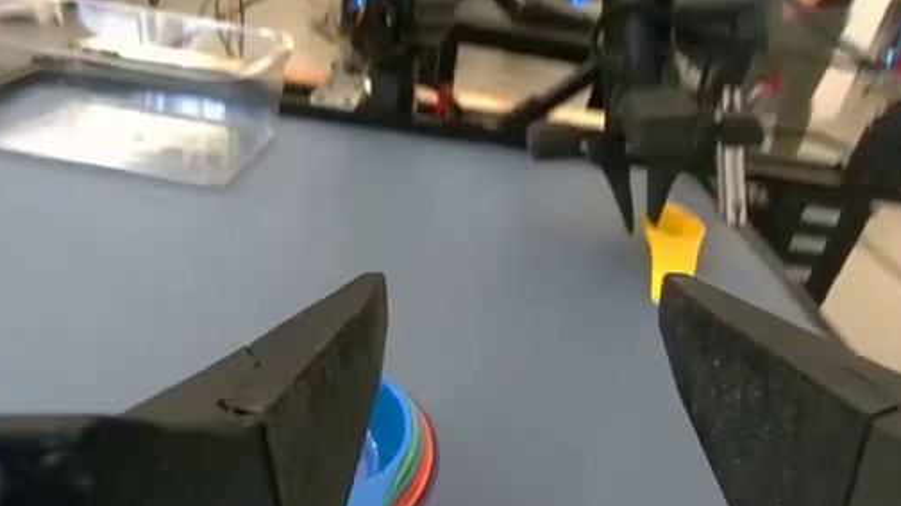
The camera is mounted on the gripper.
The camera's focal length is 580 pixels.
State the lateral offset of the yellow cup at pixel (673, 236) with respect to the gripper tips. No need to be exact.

right: 0.16 metres

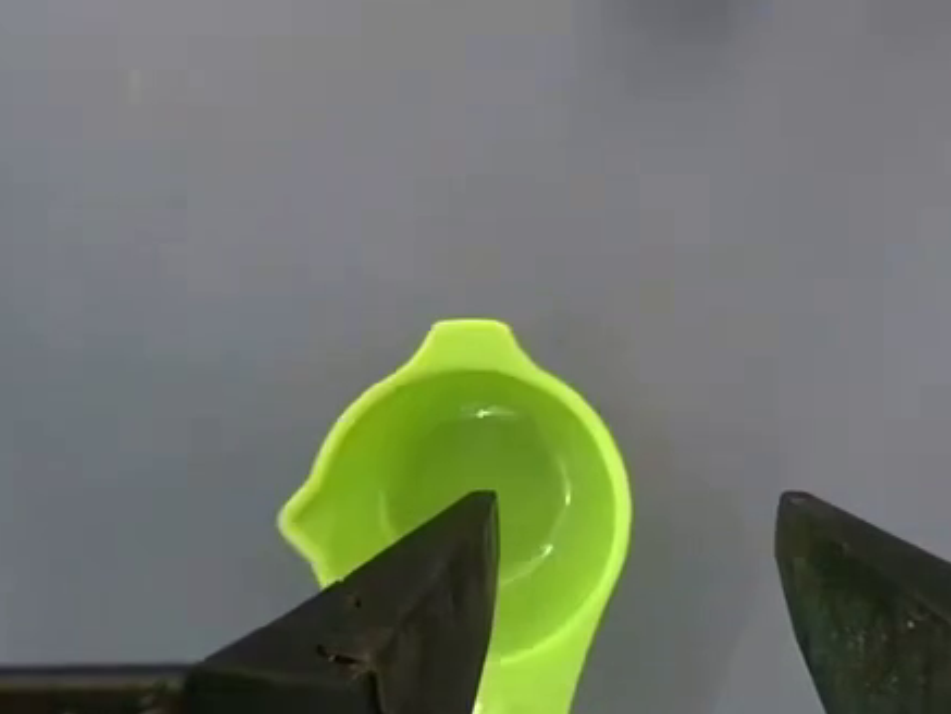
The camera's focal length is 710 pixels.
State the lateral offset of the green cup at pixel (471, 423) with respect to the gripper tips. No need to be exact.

left: 0.04 metres

